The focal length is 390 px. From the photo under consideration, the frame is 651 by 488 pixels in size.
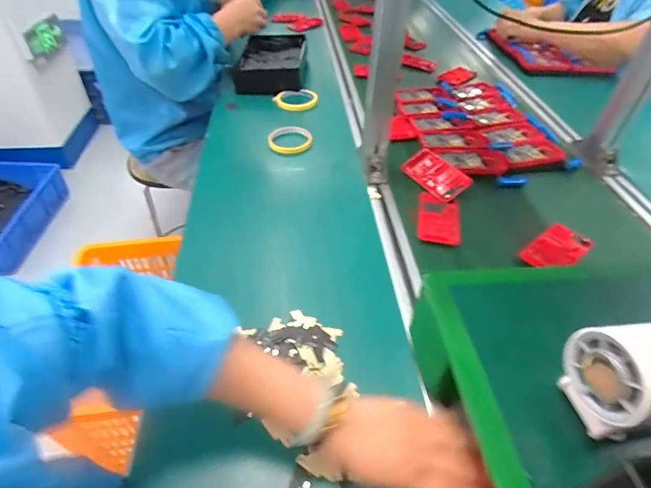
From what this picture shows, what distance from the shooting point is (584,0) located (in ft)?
3.797

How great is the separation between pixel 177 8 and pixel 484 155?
2.371 feet

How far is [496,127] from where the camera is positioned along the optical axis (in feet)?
2.616

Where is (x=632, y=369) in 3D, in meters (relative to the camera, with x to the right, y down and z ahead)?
(0.192, 0.078, 0.245)

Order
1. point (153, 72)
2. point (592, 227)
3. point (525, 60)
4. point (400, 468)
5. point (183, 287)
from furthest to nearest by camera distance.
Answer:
1. point (525, 60)
2. point (153, 72)
3. point (592, 227)
4. point (183, 287)
5. point (400, 468)

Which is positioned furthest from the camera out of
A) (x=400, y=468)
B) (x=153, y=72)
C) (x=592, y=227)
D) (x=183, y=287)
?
(x=153, y=72)

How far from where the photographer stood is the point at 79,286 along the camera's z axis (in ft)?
0.989

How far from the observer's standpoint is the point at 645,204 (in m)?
0.688

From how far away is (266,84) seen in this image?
0.953 metres

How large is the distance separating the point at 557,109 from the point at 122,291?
125.9 centimetres

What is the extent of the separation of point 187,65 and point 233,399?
0.766m

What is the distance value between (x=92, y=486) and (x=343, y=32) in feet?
3.969

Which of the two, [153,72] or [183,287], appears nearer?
[183,287]

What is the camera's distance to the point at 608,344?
0.261 meters

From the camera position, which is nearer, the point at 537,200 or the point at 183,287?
the point at 183,287

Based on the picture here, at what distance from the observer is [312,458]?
1.242ft

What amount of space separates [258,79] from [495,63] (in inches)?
28.31

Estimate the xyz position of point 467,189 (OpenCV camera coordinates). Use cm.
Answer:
(24.3, -9.2, 67.0)

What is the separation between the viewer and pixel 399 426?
0.345 metres

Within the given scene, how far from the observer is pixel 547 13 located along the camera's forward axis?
1233 mm

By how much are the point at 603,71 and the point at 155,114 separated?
1180 millimetres

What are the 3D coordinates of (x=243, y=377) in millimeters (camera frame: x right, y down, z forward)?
(-73, 119, 350)

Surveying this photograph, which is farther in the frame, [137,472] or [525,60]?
[525,60]
